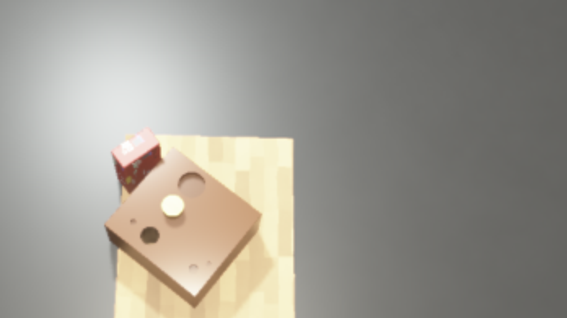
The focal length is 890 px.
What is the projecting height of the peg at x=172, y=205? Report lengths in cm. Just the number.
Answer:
1.5
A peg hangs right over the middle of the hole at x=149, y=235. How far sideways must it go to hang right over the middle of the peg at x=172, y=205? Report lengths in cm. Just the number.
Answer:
3.9
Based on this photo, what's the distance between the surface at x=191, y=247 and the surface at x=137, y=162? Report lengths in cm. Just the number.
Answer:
11.2
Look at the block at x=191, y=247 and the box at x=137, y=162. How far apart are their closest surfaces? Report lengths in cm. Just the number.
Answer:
0.6
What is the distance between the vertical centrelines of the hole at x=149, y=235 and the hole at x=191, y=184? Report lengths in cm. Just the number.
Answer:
7.4
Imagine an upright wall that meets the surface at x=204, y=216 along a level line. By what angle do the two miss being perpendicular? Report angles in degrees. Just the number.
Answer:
0
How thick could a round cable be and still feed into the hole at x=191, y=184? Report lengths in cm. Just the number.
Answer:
3.1
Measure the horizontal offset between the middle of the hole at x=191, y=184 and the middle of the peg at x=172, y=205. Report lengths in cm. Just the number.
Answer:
3.6
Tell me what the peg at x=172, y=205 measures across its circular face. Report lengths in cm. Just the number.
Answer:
2.3
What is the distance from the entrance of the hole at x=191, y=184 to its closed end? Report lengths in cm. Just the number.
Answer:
0.9
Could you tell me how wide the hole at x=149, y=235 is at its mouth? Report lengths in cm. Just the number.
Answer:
2.1
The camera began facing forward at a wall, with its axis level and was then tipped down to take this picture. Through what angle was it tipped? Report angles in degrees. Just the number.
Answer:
68
